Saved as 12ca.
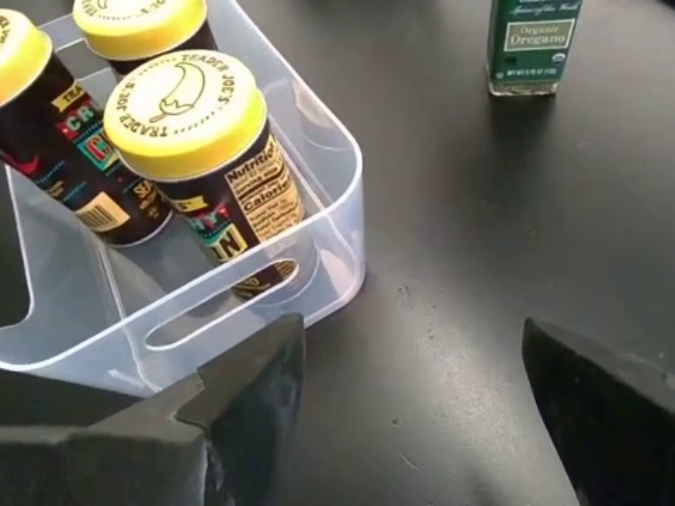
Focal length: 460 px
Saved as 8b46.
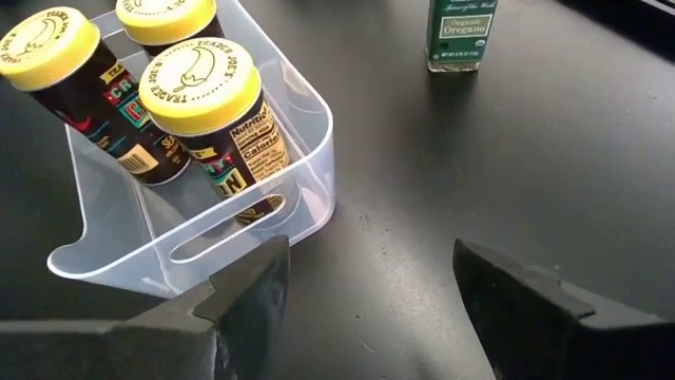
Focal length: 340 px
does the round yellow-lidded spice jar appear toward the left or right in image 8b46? left
